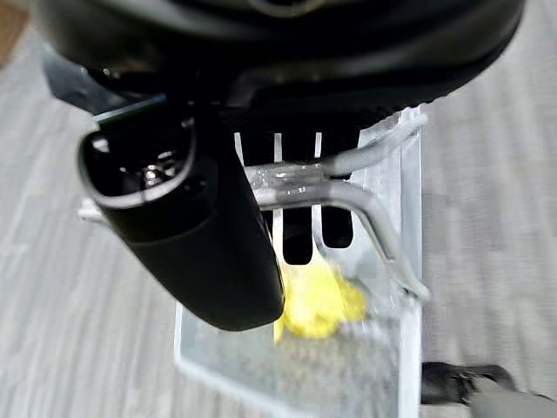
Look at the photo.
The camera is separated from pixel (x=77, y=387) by 833 mm.
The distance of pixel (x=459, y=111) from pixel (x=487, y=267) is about 382 mm.
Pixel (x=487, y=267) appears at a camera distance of 534 mm.
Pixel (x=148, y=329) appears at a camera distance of 806 mm.
